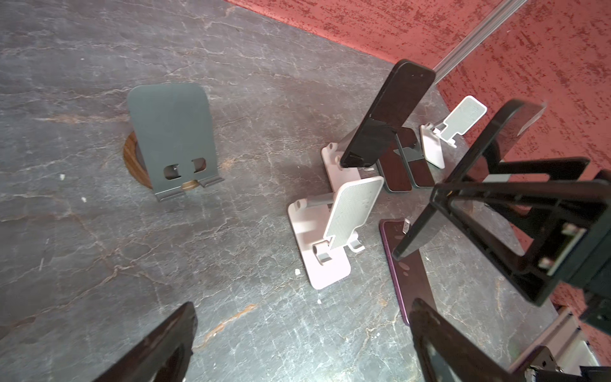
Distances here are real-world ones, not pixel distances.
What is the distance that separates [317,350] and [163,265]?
0.189 meters

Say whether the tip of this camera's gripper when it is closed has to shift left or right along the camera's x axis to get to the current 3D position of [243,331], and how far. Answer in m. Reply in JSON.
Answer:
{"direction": "left", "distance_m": 0.061}

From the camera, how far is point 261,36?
0.431m

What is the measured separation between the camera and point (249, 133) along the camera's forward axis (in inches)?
12.80

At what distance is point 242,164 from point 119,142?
13.7 centimetres

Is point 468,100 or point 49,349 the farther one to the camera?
point 468,100

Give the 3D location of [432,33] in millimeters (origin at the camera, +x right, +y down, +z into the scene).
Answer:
(386, -433, 638)

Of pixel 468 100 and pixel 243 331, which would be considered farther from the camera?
pixel 468 100

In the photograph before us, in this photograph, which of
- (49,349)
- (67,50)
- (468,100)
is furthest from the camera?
(468,100)

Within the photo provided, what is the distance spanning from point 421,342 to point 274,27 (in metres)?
0.546

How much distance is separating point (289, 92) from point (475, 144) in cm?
32.7

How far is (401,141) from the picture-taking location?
1.597ft

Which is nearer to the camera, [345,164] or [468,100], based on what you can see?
[345,164]

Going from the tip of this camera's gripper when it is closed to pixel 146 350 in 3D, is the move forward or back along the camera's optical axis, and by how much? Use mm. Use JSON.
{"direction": "back", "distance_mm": 27}

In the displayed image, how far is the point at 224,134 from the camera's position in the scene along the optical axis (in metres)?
0.306

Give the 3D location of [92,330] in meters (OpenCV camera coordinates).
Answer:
(-0.175, 0.110, 0.178)

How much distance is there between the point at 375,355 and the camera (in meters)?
0.274

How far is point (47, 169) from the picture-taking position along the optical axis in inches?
8.12

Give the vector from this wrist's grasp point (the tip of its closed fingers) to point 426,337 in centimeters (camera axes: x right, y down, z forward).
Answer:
(4.8, 0.3, -1.1)

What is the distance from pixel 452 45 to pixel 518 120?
0.763 metres

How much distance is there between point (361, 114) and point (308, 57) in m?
0.167

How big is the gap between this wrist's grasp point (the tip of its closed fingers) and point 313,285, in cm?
18.6

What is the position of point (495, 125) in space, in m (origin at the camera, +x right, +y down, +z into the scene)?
(0.117, -0.036, 0.131)

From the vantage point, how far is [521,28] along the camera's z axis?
59.2 cm

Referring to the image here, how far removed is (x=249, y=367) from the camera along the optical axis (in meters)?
0.214

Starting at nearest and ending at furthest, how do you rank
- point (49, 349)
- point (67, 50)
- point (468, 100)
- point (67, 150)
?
point (49, 349) → point (67, 150) → point (67, 50) → point (468, 100)

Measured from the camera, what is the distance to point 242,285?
0.787 feet
